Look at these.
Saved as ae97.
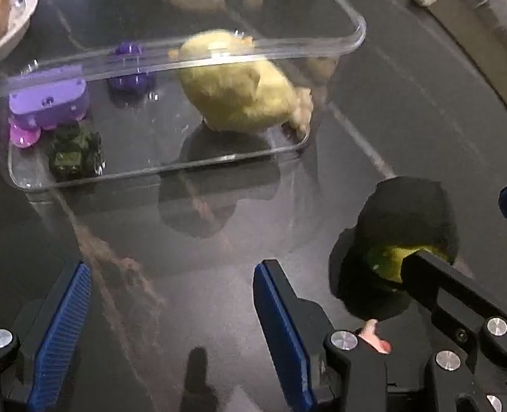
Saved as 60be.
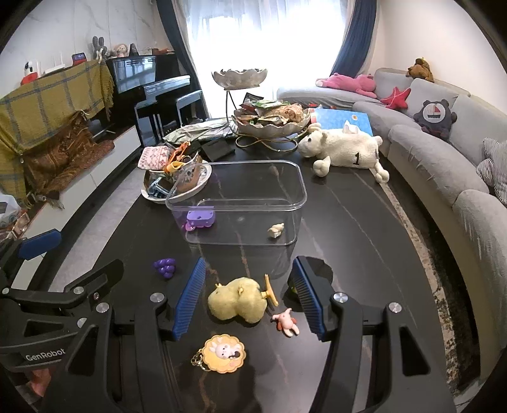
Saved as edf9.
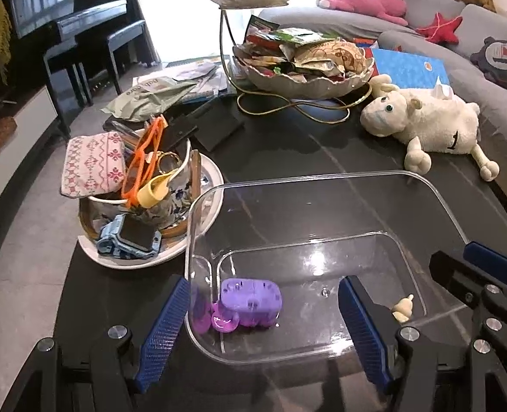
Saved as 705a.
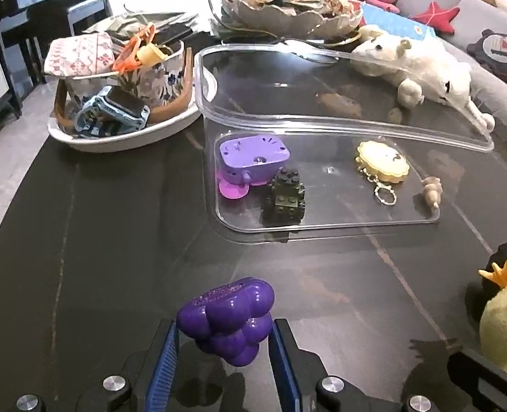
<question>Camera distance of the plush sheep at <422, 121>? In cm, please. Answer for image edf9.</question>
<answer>37.2</answer>
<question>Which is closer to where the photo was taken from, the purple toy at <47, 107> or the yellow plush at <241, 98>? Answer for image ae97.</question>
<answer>purple toy</answer>
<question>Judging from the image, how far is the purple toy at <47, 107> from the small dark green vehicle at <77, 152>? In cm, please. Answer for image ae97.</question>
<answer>4.4</answer>
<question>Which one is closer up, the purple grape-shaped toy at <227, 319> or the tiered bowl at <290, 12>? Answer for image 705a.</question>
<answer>purple grape-shaped toy</answer>
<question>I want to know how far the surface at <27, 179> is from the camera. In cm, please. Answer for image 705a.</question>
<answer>24.7</answer>
